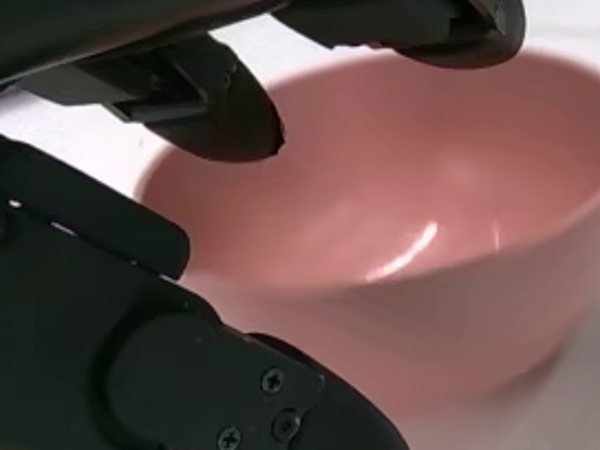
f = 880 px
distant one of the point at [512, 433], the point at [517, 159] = The point at [517, 159]
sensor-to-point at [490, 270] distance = 16.4 cm
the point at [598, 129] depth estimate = 22.4 cm
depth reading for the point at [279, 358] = 11.0 cm
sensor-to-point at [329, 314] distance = 16.9 cm
